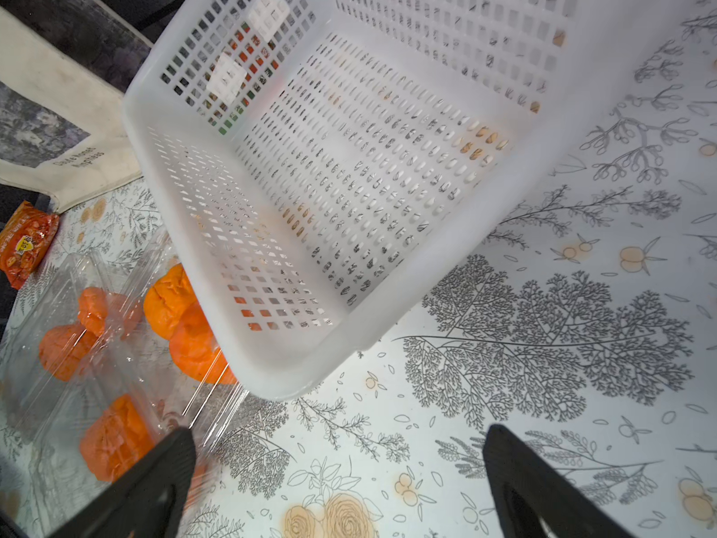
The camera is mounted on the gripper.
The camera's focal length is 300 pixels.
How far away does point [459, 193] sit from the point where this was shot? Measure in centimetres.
Roughly 24.3cm.
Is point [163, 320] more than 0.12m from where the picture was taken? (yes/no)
Yes.
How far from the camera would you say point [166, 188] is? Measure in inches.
Roughly 8.7in.
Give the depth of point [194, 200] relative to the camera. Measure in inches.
Roughly 9.4in.
